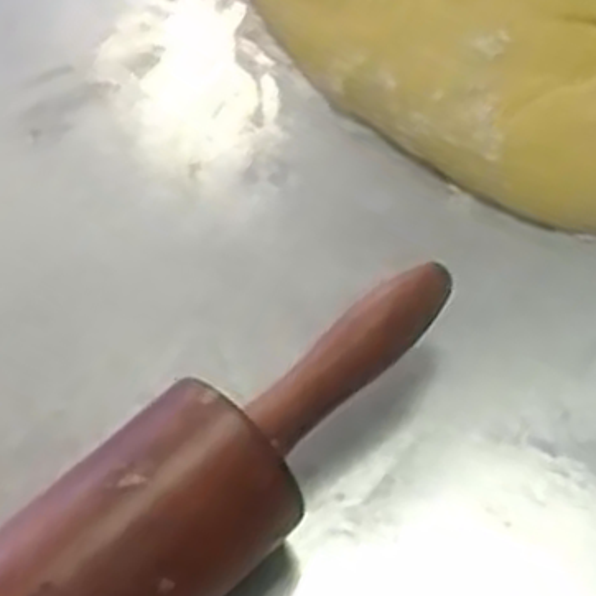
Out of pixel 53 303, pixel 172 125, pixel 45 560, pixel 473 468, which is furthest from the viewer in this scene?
pixel 172 125

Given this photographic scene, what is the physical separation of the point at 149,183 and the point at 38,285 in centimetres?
6.8

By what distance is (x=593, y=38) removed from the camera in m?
0.52

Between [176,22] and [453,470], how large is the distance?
0.896ft

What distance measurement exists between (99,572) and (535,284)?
0.21m

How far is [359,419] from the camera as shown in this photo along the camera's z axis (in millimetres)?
444

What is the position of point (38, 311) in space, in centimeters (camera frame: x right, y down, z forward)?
(-10.3, 0.6, 48.5)

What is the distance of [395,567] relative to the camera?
0.41 meters

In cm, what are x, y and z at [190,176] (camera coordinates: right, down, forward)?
(-4.6, -5.2, 52.4)

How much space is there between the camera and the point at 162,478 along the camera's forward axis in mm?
369

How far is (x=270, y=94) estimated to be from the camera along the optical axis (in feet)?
1.83

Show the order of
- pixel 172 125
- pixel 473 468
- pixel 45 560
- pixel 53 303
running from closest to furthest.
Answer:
pixel 45 560
pixel 473 468
pixel 53 303
pixel 172 125

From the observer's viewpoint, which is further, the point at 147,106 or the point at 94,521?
the point at 147,106

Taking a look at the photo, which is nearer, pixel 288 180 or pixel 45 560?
pixel 45 560

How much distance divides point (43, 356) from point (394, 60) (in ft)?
0.65

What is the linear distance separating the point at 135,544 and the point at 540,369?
170 mm

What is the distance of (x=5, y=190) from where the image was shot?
1.685 feet

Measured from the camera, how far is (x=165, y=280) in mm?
499

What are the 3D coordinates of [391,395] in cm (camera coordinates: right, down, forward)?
(3.4, 3.6, 45.0)

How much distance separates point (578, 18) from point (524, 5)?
0.02 meters

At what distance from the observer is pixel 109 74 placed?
1.844 ft

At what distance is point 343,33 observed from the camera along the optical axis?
54.9 cm
